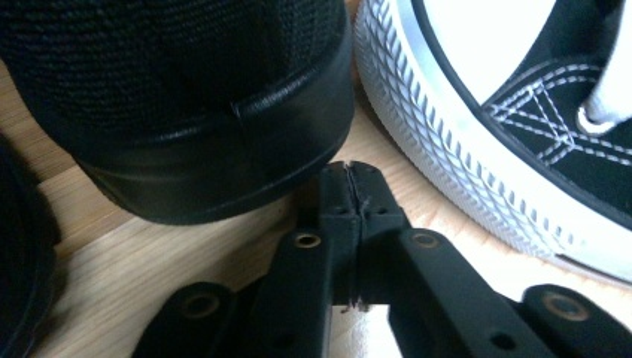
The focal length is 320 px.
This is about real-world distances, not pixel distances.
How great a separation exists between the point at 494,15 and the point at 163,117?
88 mm

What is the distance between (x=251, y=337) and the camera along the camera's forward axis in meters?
0.049

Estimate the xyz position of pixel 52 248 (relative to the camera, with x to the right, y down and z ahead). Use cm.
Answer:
(-7.0, 1.8, 8.6)

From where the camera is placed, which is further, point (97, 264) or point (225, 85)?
point (97, 264)

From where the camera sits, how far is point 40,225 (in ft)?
0.277

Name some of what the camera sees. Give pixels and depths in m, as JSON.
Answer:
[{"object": "black shoe", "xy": [185, 105], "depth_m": 0.061}]

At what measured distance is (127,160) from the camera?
0.065 metres

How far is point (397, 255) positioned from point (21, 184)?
3.92 inches

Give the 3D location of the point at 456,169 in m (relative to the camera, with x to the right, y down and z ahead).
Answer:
(0.041, -0.003, 0.094)

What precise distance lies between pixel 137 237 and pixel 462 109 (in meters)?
0.104

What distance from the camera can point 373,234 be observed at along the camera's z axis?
0.255 feet

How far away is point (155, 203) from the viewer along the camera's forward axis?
0.078m

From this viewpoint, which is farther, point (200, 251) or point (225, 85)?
point (200, 251)

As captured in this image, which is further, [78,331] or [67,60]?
[78,331]

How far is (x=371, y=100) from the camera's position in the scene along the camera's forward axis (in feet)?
0.363

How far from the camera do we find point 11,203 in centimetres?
8.1

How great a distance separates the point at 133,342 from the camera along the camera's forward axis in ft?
0.304

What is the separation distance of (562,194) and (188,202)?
0.099 m
